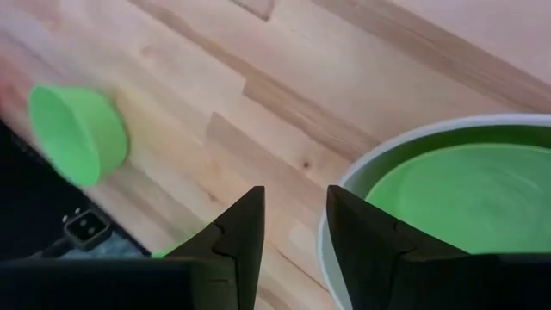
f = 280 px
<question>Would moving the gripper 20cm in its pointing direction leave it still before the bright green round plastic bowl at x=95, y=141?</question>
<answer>No</answer>
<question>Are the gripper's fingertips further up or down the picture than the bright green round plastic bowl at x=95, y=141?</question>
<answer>The gripper's fingertips are further down in the picture.</answer>
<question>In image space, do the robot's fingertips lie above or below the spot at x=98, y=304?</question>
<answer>In the picture, the robot's fingertips are above the spot at x=98, y=304.</answer>
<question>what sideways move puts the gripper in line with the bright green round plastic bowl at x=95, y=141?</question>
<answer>19cm left, more or less.</answer>
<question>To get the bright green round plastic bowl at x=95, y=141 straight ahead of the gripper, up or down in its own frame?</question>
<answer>Shift down.</answer>
